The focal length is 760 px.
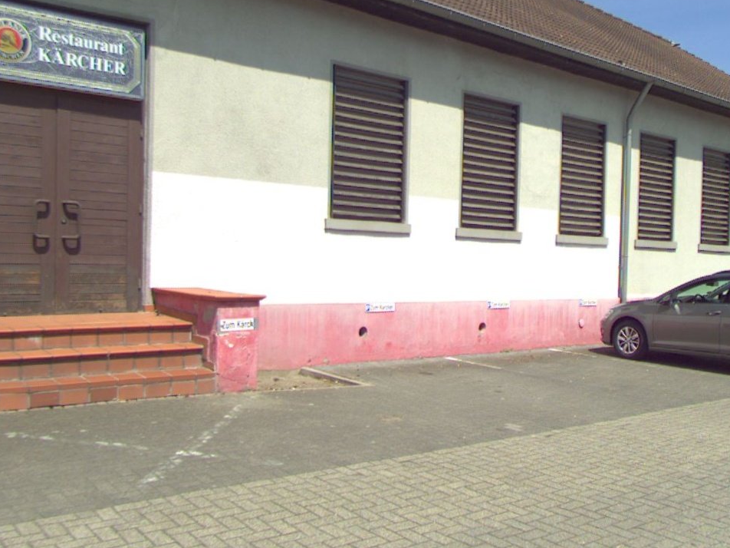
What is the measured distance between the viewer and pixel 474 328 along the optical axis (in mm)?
11944

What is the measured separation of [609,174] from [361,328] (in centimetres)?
628

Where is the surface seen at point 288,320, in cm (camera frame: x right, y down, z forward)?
(-98, 58, 996)

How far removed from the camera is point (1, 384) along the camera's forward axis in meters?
6.65

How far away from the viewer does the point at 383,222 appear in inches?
428

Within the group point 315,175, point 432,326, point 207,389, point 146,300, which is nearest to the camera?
point 207,389

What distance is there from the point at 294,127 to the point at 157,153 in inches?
74.1

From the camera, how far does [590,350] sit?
12.4 meters

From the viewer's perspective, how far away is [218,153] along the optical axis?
9.37 metres

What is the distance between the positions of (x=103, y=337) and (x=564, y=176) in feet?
29.0

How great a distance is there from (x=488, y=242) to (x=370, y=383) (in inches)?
171

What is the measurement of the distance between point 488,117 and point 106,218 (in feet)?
20.8

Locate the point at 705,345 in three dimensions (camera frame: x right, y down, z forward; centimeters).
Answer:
(501, 102, 1095)

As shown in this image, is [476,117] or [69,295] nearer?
[69,295]

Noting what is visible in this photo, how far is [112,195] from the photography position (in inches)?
341

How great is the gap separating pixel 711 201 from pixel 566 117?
5384mm

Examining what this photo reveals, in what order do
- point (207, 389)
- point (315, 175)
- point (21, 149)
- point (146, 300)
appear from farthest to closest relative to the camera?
point (315, 175)
point (146, 300)
point (21, 149)
point (207, 389)

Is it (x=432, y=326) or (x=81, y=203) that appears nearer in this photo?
(x=81, y=203)

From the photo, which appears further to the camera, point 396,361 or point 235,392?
point 396,361

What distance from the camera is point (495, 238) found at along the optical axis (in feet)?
40.3

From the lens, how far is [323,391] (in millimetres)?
8006

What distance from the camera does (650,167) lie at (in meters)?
15.1

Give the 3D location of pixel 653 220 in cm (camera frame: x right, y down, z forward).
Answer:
(590, -104, 1522)
